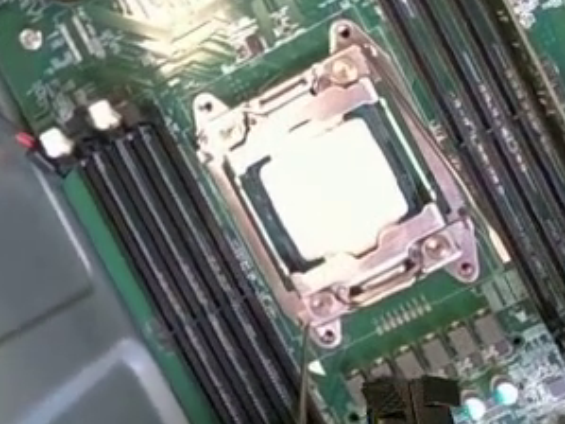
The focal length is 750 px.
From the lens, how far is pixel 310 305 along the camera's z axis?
271 mm

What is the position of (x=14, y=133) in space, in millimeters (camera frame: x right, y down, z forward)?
(-96, -28, 275)

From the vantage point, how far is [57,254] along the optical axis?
0.268 metres

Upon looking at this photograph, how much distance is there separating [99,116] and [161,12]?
0.147 ft

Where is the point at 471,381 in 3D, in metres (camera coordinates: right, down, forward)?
(0.070, 0.062, 0.271)

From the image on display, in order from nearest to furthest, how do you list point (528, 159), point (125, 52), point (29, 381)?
point (29, 381), point (528, 159), point (125, 52)

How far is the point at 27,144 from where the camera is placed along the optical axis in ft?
0.896

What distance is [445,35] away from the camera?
0.818ft

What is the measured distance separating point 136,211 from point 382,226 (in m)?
0.091

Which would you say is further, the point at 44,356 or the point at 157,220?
the point at 157,220

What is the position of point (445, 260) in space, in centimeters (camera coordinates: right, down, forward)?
(5.8, 1.7, 26.0)

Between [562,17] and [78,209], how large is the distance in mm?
189

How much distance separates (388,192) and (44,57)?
0.137m

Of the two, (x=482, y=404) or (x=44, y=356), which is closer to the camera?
(x=44, y=356)

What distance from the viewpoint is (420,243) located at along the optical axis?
261mm

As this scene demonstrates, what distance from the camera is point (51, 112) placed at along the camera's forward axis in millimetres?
285

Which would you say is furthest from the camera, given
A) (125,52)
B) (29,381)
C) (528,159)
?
(125,52)

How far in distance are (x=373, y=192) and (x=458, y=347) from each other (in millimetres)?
63

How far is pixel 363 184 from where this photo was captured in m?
0.260

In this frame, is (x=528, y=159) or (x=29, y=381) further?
(x=528, y=159)

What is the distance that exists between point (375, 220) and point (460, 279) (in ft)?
0.124

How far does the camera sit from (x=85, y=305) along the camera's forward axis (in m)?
0.269

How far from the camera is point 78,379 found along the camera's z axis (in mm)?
247
